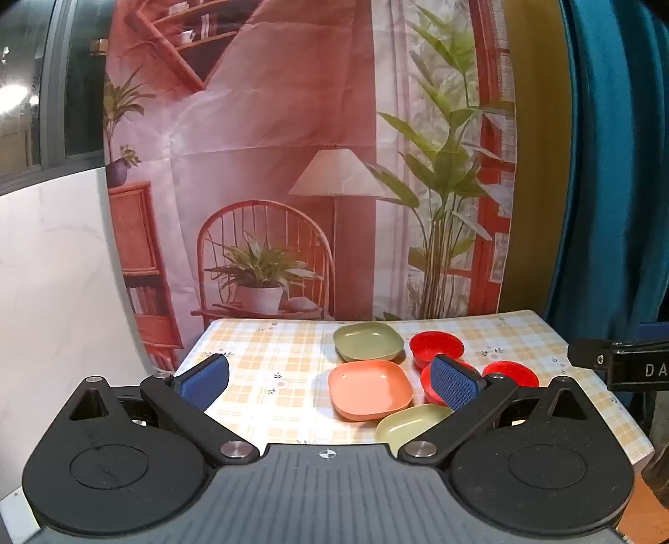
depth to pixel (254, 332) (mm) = 796
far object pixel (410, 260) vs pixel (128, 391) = pixel (410, 260)
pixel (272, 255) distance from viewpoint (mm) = 878
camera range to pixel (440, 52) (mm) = 616
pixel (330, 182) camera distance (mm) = 785
